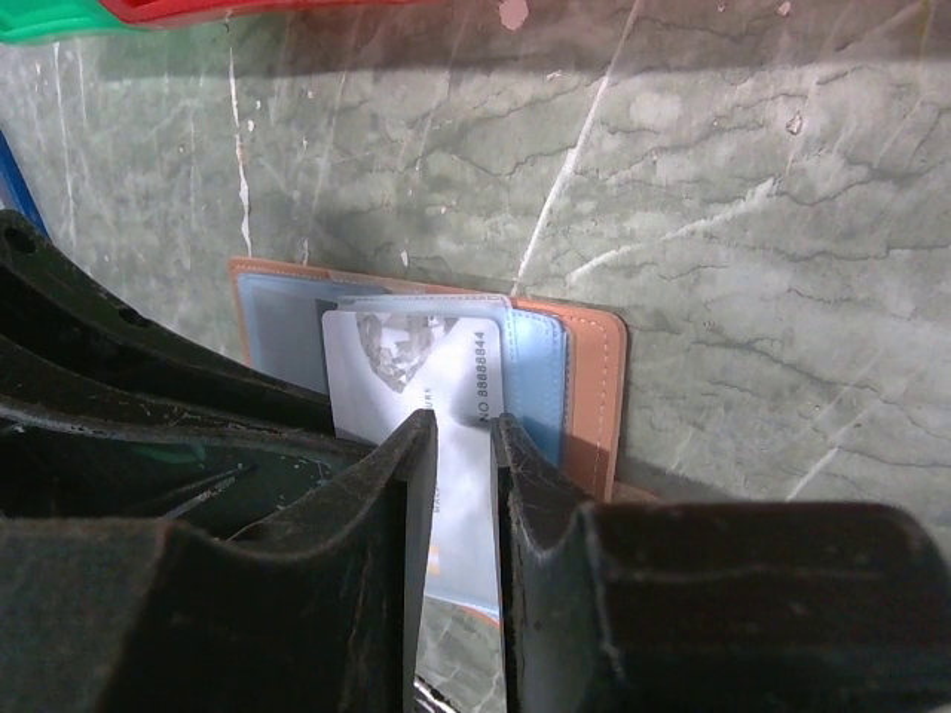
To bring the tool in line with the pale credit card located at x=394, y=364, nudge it left.
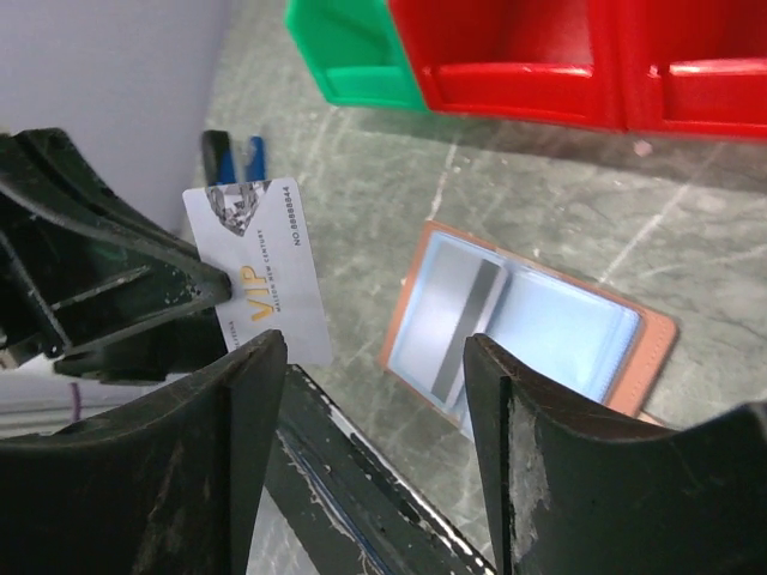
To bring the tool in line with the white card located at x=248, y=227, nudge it left.
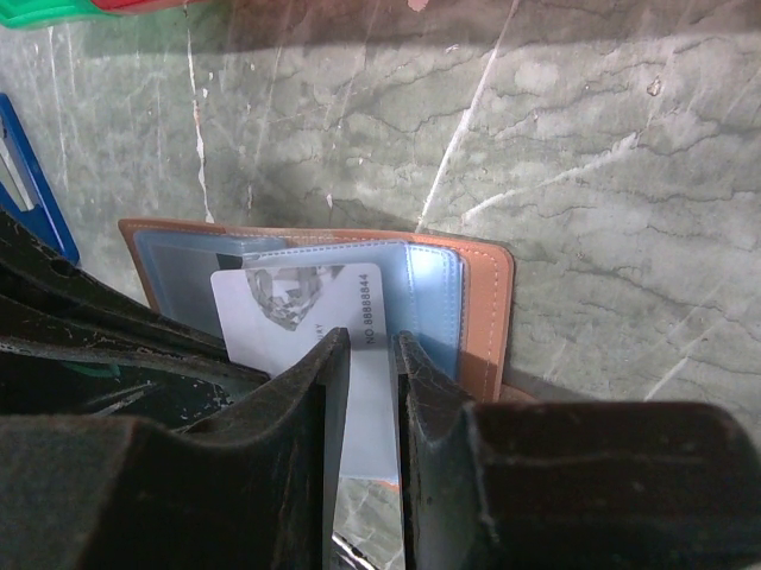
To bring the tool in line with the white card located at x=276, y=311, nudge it left.
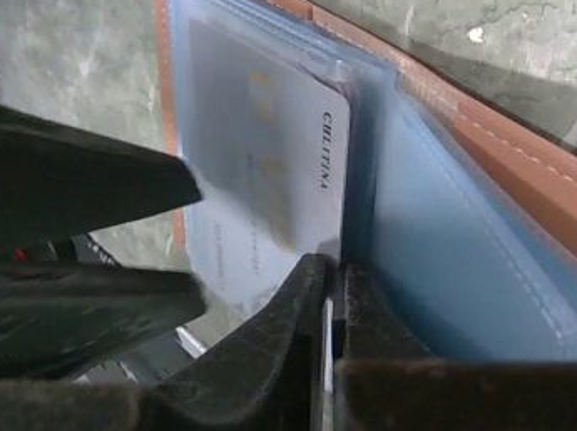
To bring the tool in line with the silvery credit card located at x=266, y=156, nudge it left.
